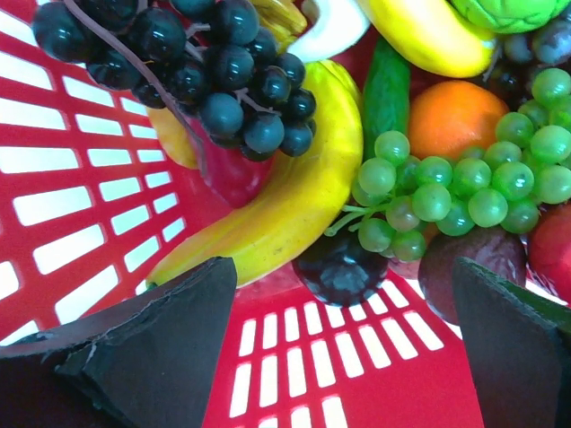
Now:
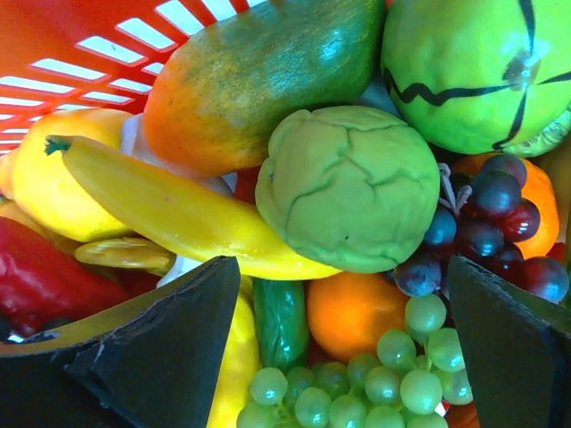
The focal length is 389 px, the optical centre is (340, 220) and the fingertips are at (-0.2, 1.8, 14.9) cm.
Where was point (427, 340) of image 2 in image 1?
[553, 105]
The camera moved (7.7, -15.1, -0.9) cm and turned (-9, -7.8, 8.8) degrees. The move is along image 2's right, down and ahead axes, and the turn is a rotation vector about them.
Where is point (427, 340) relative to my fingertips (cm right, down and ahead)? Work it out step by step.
Match in image 1: (553, 105)
Lens distortion: small
With the camera's turn undone = (553, 105) rotated by (9, 7.8, -8.8) degrees = (618, -22)
Disparity in y = -22 - 340 = -362 px
Pixels from centre = -22 - 220 = -242 px
Depth = (focal length * move down - pixels from centre * move ahead) / disparity = (389 * (-15.1) - (-242) * (-0.9)) / (-362) = (-5873.9 - 217.8) / (-362) = -6091.7 / (-362) = 16.8 cm
Right of the camera = (x - centre x) * depth / focal length = (427 - 340) * 16.8 / 389 = 3.8 cm
Down from the camera = (y - centre y) * depth / focal length = (340 - 220) * 16.8 / 389 = 5.2 cm
From the fingertips = (right, down, depth) - fingertips = (3.8, 5.2, 16.8) - (-0.2, 1.8, 14.9) = (4.0, 3.4, 1.9) cm
Between the fingers? no
